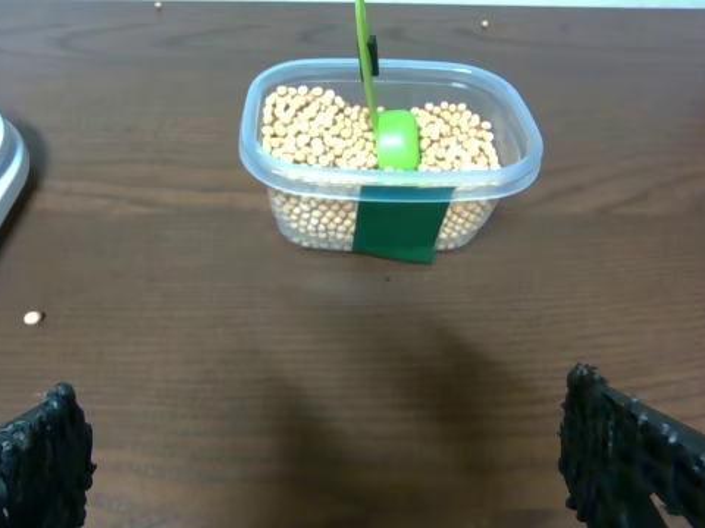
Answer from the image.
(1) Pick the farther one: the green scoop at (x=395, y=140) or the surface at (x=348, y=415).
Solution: The farther one is the green scoop at (x=395, y=140).
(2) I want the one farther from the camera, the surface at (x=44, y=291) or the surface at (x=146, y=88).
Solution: The surface at (x=146, y=88) sits farther back.
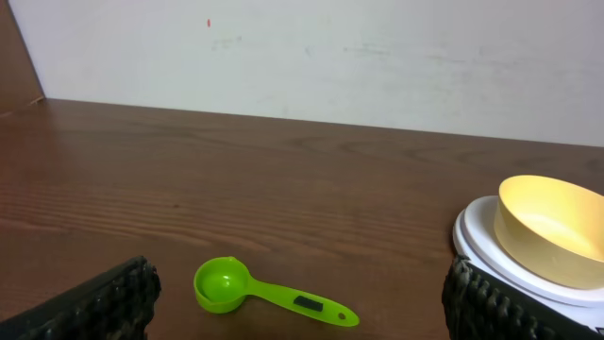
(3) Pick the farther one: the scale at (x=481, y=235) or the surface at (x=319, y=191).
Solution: The farther one is the surface at (x=319, y=191).
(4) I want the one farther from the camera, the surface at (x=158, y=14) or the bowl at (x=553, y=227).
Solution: The surface at (x=158, y=14) sits farther back.
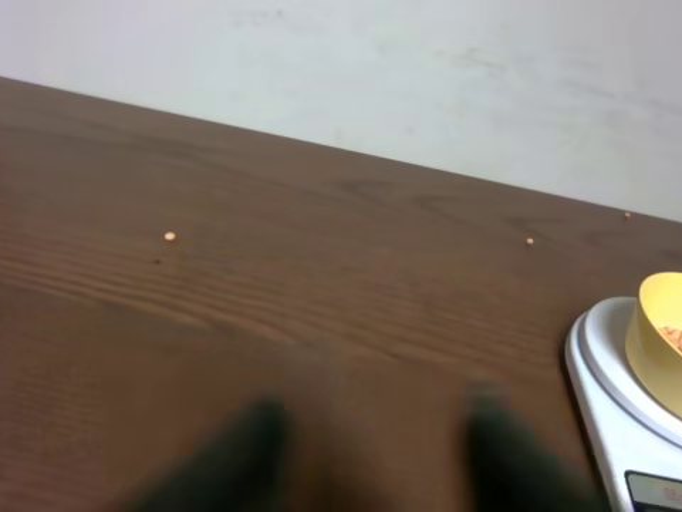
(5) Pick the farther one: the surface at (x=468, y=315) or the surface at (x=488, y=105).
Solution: The farther one is the surface at (x=488, y=105).
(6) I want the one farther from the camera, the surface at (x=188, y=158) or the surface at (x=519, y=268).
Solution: The surface at (x=188, y=158) sits farther back.
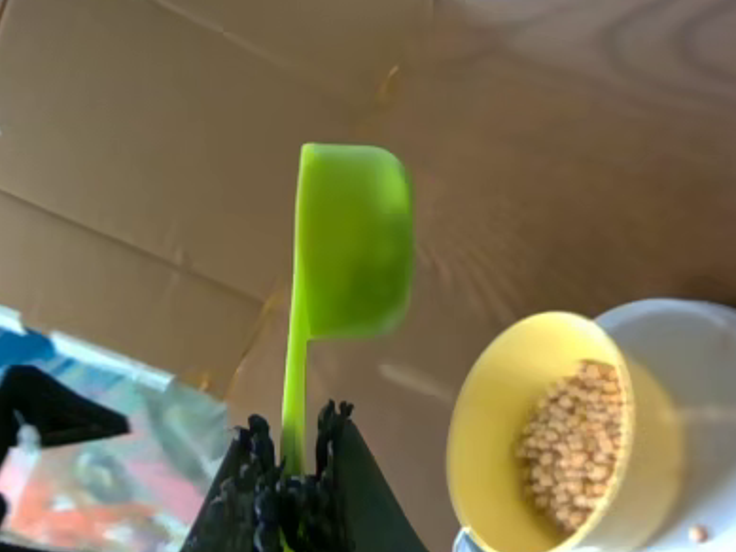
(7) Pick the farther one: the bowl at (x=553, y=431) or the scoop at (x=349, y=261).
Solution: The farther one is the bowl.
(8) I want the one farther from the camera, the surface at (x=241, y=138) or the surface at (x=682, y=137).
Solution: The surface at (x=241, y=138) sits farther back.
